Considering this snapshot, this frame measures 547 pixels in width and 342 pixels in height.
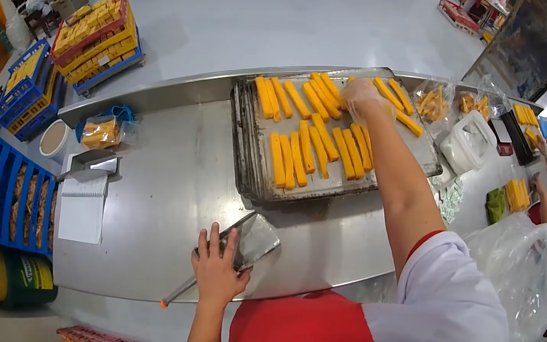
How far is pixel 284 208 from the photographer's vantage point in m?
0.592

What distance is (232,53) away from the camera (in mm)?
2049

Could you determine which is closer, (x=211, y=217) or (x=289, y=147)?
(x=289, y=147)

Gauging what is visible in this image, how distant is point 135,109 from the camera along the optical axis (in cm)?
68.5

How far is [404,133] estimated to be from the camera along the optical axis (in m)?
0.554

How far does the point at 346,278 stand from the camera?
0.541 meters

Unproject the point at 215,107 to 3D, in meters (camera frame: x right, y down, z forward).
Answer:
(-0.181, -0.198, 0.708)

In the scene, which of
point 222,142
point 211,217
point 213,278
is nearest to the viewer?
point 213,278

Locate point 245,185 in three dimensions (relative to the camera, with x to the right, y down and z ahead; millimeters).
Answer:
(-61, 31, 514)

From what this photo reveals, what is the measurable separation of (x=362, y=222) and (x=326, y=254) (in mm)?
130

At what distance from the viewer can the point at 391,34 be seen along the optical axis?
7.260 ft

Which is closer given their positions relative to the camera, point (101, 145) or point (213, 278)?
point (213, 278)

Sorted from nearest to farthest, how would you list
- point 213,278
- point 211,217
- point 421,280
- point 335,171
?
1. point 421,280
2. point 213,278
3. point 335,171
4. point 211,217

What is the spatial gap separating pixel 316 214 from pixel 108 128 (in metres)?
0.674

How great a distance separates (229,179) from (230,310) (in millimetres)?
561

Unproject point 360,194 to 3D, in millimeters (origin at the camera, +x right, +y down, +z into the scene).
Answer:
(232, 63, 601)

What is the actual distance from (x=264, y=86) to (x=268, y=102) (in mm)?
49

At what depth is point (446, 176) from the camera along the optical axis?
66.3 centimetres

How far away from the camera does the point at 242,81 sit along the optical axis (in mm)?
612

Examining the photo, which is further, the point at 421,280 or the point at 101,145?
the point at 101,145

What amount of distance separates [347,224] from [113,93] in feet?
7.256

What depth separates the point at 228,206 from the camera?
593 mm

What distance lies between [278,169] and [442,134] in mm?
698
